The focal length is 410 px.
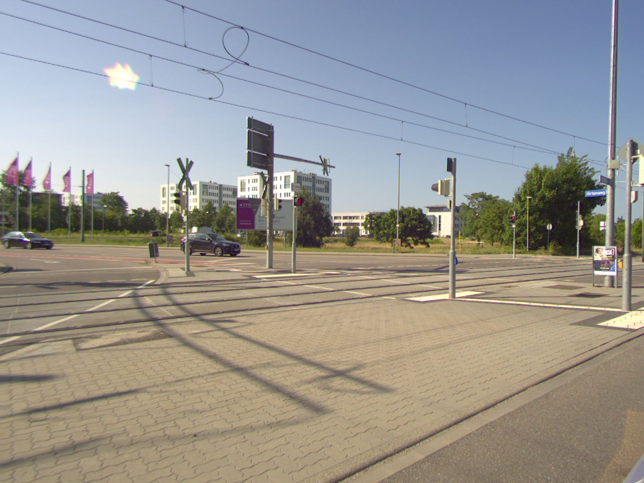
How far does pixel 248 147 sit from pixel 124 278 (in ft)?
24.1

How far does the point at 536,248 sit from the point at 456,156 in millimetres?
34966

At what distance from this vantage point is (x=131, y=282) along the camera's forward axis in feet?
43.0

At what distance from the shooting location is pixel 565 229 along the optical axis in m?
42.4

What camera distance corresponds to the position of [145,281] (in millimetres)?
13581

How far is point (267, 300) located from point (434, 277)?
26.7ft

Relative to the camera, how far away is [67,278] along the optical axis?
47.3 ft

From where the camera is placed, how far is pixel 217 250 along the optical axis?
28.1 metres

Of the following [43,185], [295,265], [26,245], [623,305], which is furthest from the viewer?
[43,185]

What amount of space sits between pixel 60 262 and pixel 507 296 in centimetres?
2212

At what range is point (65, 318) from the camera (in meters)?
7.76

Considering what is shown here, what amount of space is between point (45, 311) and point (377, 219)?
49.3 meters

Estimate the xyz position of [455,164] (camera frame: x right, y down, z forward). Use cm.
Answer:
(344, -189, 1031)

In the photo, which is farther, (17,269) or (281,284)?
(17,269)

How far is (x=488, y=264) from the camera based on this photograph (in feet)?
73.8

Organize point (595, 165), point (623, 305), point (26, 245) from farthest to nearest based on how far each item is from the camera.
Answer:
point (595, 165) > point (26, 245) > point (623, 305)

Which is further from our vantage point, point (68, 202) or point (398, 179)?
point (68, 202)

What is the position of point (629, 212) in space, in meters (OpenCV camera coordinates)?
(6.43, -0.58, 8.20)

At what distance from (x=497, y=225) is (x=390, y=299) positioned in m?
63.4

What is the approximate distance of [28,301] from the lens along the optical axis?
9.68 m

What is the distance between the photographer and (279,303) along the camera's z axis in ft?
31.3

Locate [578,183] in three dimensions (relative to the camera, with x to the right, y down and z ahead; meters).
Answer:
(26.33, -5.67, 40.52)

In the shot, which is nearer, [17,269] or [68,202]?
[17,269]
